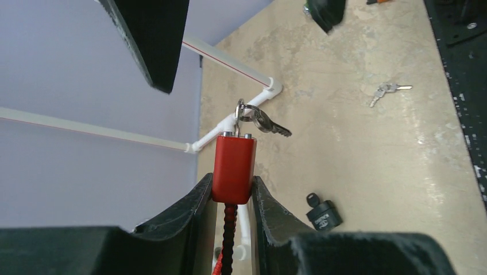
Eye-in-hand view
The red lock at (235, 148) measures 1.7cm across.
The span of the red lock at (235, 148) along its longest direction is 2.9cm.
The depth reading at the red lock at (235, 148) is 10.9cm.
